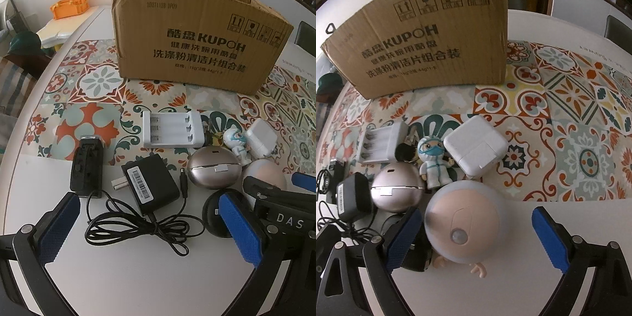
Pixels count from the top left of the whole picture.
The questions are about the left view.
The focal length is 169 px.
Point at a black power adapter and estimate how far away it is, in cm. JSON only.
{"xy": [150, 182], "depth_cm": 15.8}
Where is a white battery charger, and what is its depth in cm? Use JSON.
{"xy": [171, 129], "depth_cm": 21.2}
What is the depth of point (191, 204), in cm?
17.6
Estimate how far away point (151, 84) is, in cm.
25.4
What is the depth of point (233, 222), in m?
0.084
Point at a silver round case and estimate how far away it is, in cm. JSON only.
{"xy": [214, 171], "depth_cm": 16.4}
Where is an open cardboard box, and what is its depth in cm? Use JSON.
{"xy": [200, 40], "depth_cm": 17.5}
